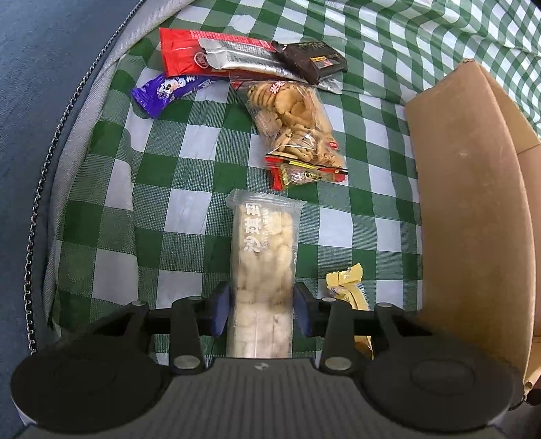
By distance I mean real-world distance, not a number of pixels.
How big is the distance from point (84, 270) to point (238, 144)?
5.95 inches

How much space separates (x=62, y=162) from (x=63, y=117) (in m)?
0.034

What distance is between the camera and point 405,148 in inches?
10.82

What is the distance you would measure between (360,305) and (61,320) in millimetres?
213

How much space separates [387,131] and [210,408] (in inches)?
12.21

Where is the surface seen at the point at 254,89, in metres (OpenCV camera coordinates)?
(-0.013, -0.106, 0.190)

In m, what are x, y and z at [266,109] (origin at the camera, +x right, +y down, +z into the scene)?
(-0.003, -0.090, 0.197)

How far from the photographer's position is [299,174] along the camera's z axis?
20.1 centimetres

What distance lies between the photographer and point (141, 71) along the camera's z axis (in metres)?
0.185

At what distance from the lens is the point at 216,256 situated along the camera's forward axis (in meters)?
0.178

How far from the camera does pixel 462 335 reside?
17.0 cm

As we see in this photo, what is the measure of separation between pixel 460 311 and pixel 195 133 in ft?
0.937

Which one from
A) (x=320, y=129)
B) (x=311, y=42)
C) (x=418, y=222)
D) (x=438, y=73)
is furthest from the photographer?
(x=438, y=73)

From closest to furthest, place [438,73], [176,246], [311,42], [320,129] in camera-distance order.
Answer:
[176,246] → [320,129] → [311,42] → [438,73]

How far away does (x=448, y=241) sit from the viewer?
0.695ft

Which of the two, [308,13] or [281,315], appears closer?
[281,315]

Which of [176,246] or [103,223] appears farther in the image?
[176,246]

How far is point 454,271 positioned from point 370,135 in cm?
16.9

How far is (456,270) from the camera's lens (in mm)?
196

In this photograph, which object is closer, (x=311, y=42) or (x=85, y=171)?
(x=85, y=171)

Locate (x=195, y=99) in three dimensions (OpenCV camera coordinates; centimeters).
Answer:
(-6.5, -10.6, 20.1)

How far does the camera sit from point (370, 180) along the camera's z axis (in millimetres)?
244

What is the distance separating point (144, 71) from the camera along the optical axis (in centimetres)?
18.8
